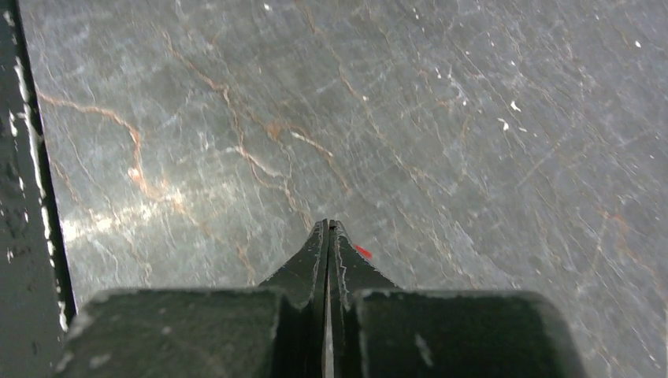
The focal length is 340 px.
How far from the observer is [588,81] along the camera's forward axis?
334 millimetres

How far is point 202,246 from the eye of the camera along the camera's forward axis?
20.8 centimetres

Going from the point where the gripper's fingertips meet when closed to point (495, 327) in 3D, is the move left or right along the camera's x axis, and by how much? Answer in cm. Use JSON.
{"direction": "right", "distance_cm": 1.7}

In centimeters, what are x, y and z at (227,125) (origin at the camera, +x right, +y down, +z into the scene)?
(-7.2, -4.4, 23.2)

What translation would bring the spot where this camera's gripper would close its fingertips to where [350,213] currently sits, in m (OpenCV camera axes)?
(0.014, -0.001, 0.087)

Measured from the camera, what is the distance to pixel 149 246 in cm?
20.1

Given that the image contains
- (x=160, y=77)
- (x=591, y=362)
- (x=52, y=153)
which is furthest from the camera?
(x=591, y=362)

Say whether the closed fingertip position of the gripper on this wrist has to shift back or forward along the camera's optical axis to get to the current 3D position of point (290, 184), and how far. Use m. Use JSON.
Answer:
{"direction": "forward", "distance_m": 0.082}

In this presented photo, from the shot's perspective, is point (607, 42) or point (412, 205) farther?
point (607, 42)

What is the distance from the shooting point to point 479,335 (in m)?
0.031

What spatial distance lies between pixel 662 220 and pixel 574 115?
4.85 inches

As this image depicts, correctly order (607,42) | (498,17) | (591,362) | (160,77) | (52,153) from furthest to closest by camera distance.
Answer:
(607,42) → (498,17) → (591,362) → (160,77) → (52,153)

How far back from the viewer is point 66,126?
20.7 cm

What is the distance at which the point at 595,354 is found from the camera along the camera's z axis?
0.833 feet

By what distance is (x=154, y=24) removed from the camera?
239 mm

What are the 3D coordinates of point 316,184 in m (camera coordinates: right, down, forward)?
(-0.011, -0.004, 0.236)

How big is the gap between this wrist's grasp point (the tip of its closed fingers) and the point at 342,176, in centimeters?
9.7

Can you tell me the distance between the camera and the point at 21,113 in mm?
203

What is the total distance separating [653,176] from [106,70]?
1.536ft

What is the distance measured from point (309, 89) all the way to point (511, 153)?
17.7cm

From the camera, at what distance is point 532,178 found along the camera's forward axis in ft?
0.932

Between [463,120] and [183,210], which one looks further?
[463,120]

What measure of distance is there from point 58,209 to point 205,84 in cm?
11.7

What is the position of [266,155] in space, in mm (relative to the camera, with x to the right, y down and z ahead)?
(-45, -24, 233)

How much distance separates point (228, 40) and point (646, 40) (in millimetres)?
445

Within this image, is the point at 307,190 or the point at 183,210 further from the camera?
the point at 307,190

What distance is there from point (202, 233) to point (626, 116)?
0.404m
